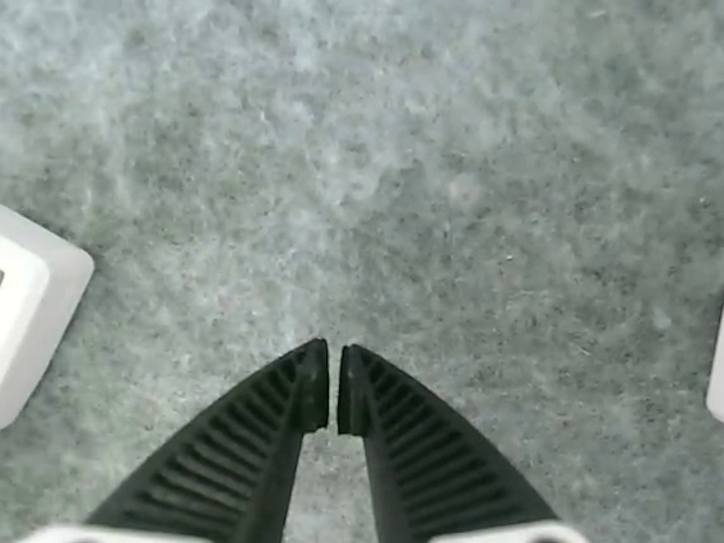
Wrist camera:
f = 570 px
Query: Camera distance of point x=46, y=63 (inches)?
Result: Point x=46, y=63 sits about 5.3 in away.
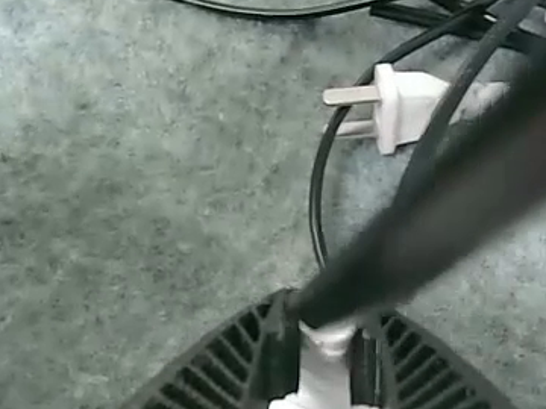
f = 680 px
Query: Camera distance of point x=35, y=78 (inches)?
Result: Point x=35, y=78 sits about 8.9 in away.
